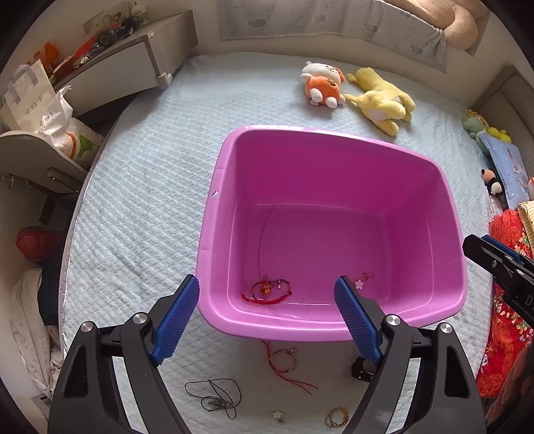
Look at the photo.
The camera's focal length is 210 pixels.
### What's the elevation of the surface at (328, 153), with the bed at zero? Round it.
15 cm

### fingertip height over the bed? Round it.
24 cm

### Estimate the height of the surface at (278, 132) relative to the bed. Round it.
18 cm

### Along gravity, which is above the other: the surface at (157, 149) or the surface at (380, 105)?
the surface at (380, 105)

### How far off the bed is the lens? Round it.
37 cm

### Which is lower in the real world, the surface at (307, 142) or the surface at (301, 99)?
the surface at (301, 99)

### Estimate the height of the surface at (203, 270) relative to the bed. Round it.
18 cm

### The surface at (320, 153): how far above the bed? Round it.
15 cm

